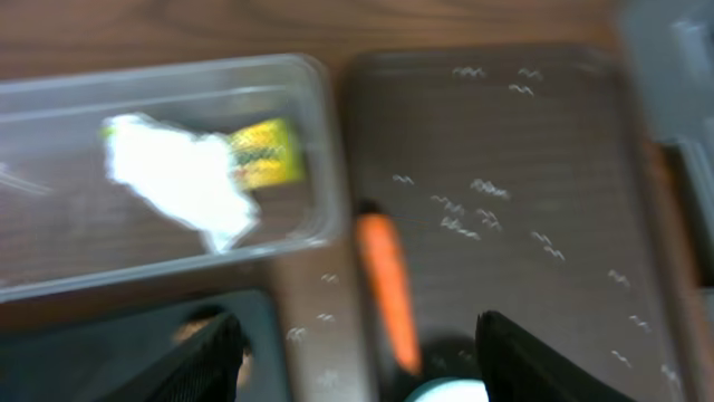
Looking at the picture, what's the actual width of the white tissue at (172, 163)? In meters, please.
About 0.07 meters

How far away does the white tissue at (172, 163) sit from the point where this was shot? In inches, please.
About 11 inches

